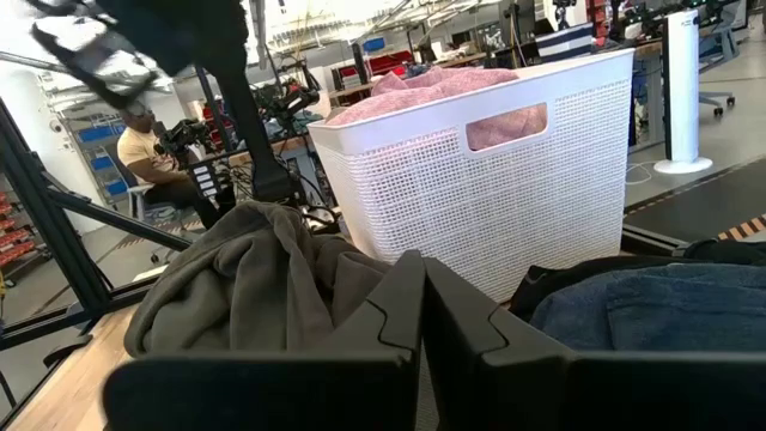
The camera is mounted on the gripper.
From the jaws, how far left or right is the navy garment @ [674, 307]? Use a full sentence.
With respect to the gripper tips, the lateral displacement of the navy garment @ [674, 307] is 14.5 centimetres right.
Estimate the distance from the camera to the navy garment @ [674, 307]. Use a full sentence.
The distance between the lens and the navy garment @ [674, 307] is 20.4 centimetres.
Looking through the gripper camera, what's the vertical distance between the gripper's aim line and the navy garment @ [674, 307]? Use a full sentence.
In gripper coordinates, the vertical delta from the gripper's pointing axis to the navy garment @ [674, 307] is 6.2 centimetres down.
